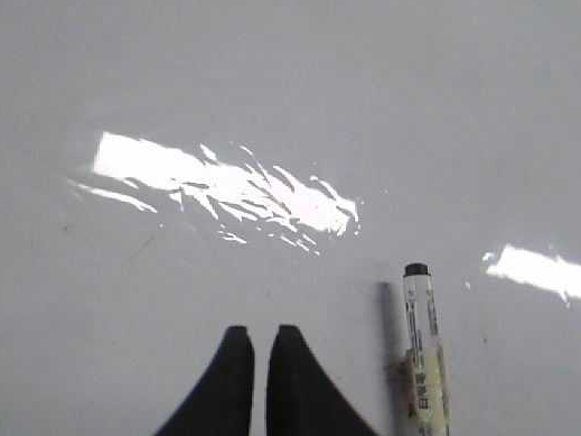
Please compare the marker at [424, 372] and the point at [409, 19] and say which is nearer to the camera. Answer: the marker at [424, 372]
Camera-to-point at [35, 121] range? Answer: approximately 27.4cm
Which of these is closer to the viewer: the point at [479, 262] or the point at [84, 159]? Answer: the point at [84, 159]
I'd like the distance from the camera to the point at [236, 184]. Answer: approximately 31.8cm
How far is the point at [261, 64] from where the picture was taken? Answer: approximately 34.7cm
Can you tell how far the point at [162, 81] is from the camera? Answer: approximately 31.2cm
